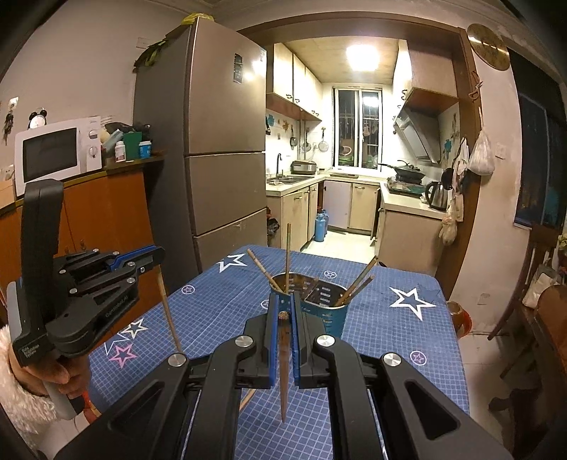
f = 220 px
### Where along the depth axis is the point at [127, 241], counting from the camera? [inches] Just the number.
31.7

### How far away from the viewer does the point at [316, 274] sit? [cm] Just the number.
69.0

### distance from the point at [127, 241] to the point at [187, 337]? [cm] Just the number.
65.3

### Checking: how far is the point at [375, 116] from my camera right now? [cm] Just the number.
277.6

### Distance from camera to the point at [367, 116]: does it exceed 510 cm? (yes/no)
no

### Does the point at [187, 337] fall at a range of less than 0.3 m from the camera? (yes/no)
no

